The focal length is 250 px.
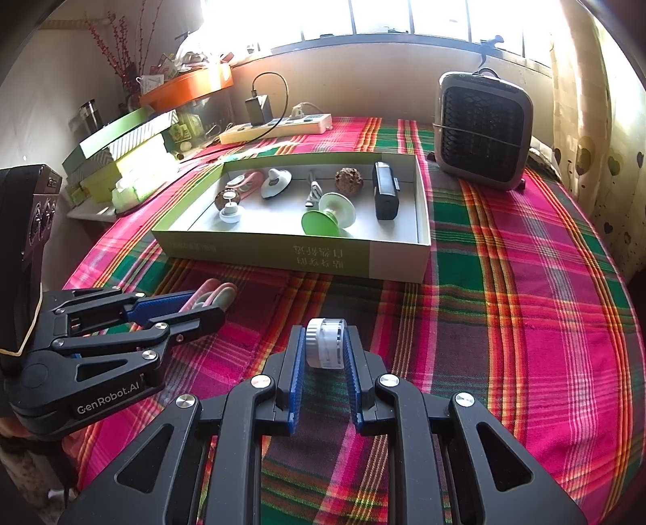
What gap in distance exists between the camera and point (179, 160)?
491 millimetres

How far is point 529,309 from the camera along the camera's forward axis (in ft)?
0.428

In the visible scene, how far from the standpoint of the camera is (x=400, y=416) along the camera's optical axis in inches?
2.38

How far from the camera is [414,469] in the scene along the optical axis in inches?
1.62

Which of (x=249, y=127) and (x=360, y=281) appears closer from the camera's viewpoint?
(x=360, y=281)

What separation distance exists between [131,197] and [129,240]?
0.117m

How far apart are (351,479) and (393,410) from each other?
0.203ft

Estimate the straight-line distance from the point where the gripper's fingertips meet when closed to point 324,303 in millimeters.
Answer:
37

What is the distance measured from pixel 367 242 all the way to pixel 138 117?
2.222ft

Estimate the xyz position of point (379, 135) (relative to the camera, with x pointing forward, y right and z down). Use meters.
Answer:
(0.385, 0.102, -0.240)

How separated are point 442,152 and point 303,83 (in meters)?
0.482

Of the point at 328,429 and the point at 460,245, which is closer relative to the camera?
the point at 328,429

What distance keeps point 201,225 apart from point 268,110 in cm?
36.6

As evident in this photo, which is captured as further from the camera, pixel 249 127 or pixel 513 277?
pixel 249 127

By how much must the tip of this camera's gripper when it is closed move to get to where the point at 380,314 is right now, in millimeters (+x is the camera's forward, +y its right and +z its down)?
(22, 36, -9)

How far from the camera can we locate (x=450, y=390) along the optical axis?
0.111m

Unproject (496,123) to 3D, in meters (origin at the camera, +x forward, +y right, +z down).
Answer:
(0.176, 0.182, -0.153)

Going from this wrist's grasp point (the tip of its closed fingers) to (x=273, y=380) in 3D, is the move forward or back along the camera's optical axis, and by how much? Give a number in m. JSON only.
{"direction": "back", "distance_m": 0.051}

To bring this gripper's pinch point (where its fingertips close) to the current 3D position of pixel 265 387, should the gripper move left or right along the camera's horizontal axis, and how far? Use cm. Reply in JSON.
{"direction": "left", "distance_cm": 1.9}

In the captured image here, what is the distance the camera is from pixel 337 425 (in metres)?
0.110

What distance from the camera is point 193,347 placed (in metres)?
0.151

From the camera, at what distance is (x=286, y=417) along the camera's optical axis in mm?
65

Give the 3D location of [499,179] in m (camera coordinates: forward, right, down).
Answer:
(0.212, 0.200, -0.103)

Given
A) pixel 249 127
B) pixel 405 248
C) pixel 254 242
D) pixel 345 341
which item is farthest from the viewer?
pixel 249 127

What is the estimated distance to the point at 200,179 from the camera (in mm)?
354

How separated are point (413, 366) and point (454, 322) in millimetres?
41

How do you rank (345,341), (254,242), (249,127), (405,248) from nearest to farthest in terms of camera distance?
(345,341) → (405,248) → (254,242) → (249,127)
